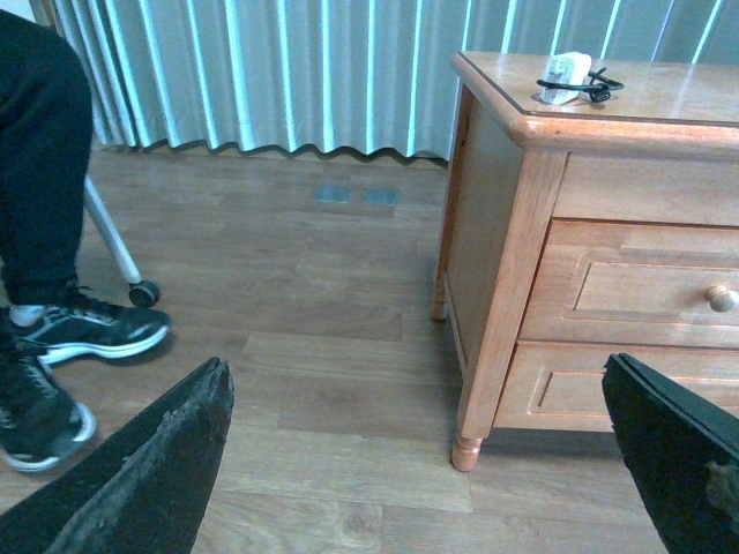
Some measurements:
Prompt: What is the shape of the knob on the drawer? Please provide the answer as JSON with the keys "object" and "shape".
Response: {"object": "drawer knob", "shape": "round"}

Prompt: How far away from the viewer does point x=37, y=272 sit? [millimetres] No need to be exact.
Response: 798

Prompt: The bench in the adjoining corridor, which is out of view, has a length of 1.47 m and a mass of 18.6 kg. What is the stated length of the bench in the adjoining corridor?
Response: The stated length of the bench is 1.47 m.

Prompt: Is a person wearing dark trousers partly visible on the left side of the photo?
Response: Yes, on the left.

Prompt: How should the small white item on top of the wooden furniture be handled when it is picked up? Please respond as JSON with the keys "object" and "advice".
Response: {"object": "small white item", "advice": "Grasp the white body gently and lift it slowly, taking care not to snag or pull the black cable beside it."}

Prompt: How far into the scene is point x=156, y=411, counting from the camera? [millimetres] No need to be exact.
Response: 78

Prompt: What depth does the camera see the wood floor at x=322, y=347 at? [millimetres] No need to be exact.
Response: 893

